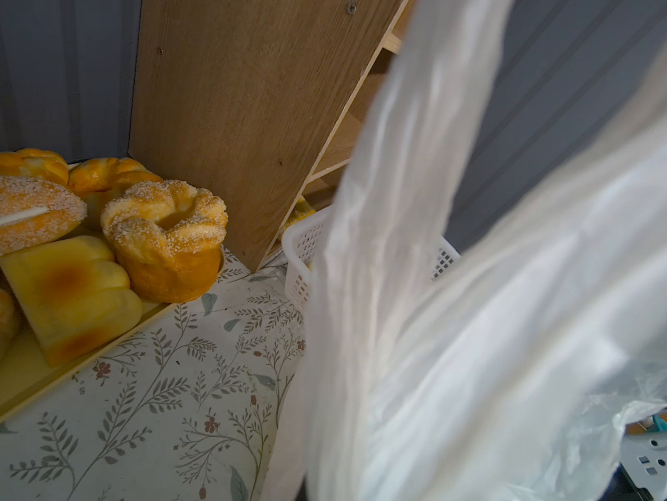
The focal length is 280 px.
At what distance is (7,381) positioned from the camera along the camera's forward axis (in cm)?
23.4

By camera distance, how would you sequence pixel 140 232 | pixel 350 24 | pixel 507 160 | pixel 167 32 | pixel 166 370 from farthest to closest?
pixel 507 160 > pixel 167 32 > pixel 166 370 > pixel 140 232 > pixel 350 24

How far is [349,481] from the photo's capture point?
0.200 feet

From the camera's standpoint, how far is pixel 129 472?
24.2cm

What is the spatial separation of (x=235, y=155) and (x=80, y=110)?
193 millimetres

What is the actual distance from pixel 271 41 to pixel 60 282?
28.3 cm

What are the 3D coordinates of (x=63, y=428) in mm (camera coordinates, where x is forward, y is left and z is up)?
(238, 224, -138)

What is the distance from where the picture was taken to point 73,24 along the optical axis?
290 mm

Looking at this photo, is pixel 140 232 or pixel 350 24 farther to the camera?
pixel 140 232

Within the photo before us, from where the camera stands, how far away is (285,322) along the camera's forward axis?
40.1 cm

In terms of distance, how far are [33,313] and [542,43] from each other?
71.9cm

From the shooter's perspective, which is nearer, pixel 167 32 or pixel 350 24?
pixel 350 24

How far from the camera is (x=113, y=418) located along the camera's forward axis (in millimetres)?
257

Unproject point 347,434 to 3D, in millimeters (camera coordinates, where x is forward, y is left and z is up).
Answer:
(74, -4, -45)

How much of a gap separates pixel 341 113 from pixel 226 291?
0.259m

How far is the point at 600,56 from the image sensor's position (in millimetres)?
425

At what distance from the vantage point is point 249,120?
323mm

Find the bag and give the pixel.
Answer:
(502, 304)
